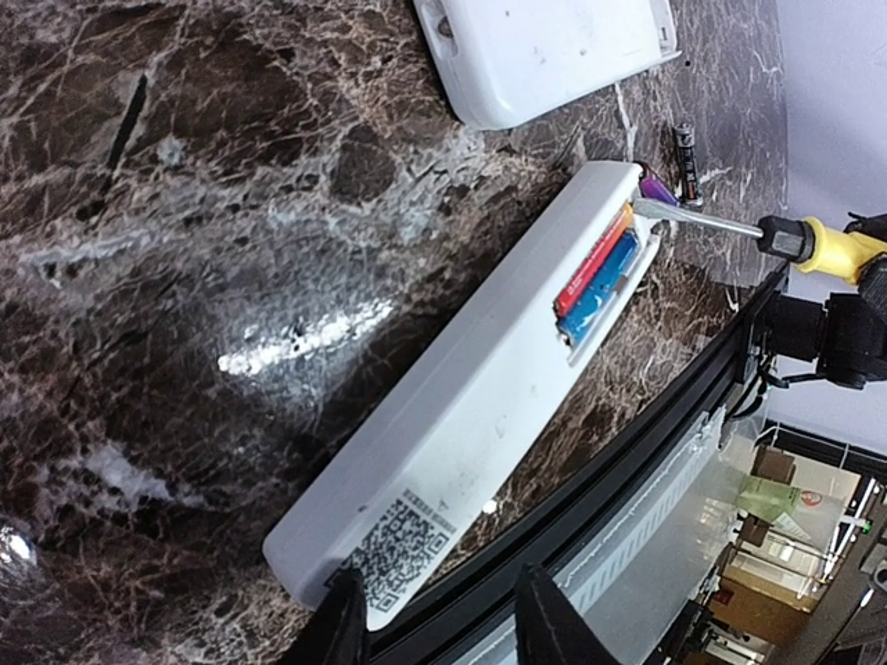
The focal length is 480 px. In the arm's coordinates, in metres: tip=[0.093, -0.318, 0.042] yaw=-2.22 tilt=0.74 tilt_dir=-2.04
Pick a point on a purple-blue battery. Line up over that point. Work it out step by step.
Purple-blue battery: pixel (574, 326)
Spot straight below the gripper: (410, 561)
Offset right in the picture ≈ 0.057 m
Offset up in the picture ≈ 0.044 m
Picture right, in the arm's axes = (cos(yaw), sin(yaw)) = (cos(-2.22), sin(-2.22)) = (-0.605, -0.797)
Picture up, in the arm's axes = (-sin(yaw), cos(yaw)) = (0.797, -0.605)
Move = offset right × picture right + offset up × picture up = 0.057 × (-0.605, -0.797) + 0.044 × (0.797, -0.605) = (0.001, -0.072) m
Goal = tip + move = (0.093, -0.318) + (0.001, -0.072) = (0.094, -0.390) m
Length of the move = √(0.001² + (-0.072)²) = 0.072 m
Lined up to begin with (within 0.02 m)? 0.072 ≥ 0.02, so no
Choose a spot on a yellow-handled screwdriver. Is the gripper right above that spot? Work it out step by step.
Yellow-handled screwdriver: pixel (818, 248)
Spot straight below the gripper: (410, 561)
Offset right in the picture ≈ 0.126 m
Offset up in the picture ≈ 0.068 m
Picture right, in the arm's axes = (cos(yaw), sin(yaw)) = (cos(-2.22), sin(-2.22)) = (-0.605, -0.797)
Picture up, in the arm's axes = (-sin(yaw), cos(yaw)) = (0.797, -0.605)
Move = offset right × picture right + offset up × picture up = 0.126 × (-0.605, -0.797) + 0.068 × (0.797, -0.605) = (-0.022, -0.142) m
Goal = tip + move = (0.093, -0.318) + (-0.022, -0.142) = (0.071, -0.460) m
Length of the move = √((-0.022)² + (-0.142)²) = 0.144 m
Lined up (within 0.02 m)? 0.144 ≥ 0.02, so no
